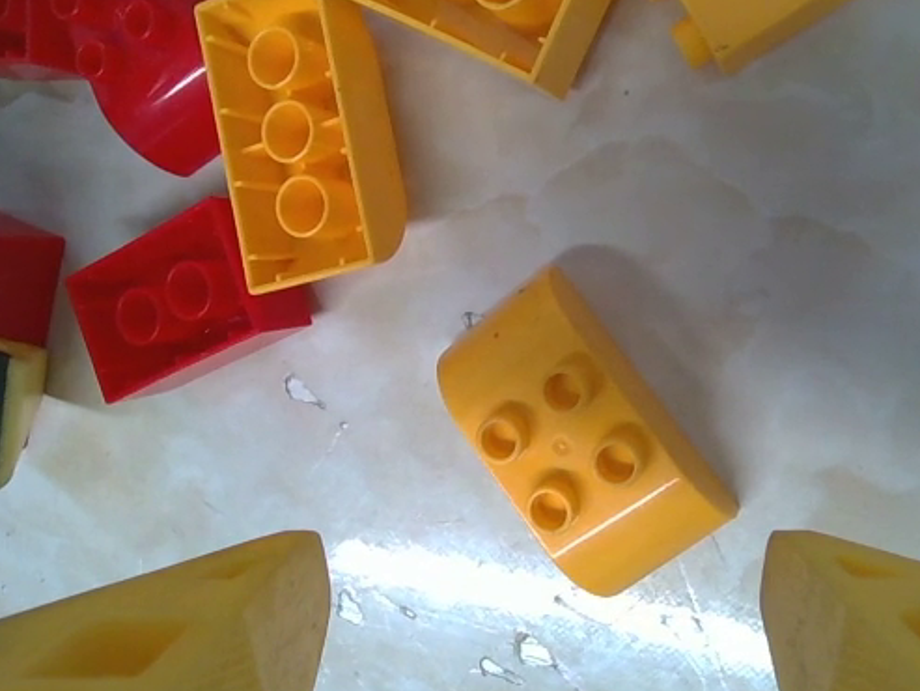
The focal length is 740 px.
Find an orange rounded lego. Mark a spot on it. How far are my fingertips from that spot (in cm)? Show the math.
Where the fingertips would meet: pixel (546, 567), depth ≈ 9.3 cm
Orange rounded lego: pixel (579, 432), depth ≈ 13.7 cm
Forward = object depth - fingertip depth = 13.7 - 9.3 = 4.4 cm
Right of the fingertips ≈ 0.6 cm
Down from the fingertips ≈ -0.9 cm
Distance = √(forward² + right² + down²) = √(4.4² + 0.6² + (-0.9)²) = 4.5 cm
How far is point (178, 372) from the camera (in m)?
0.164
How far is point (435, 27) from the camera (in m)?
0.139
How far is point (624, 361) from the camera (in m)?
0.150
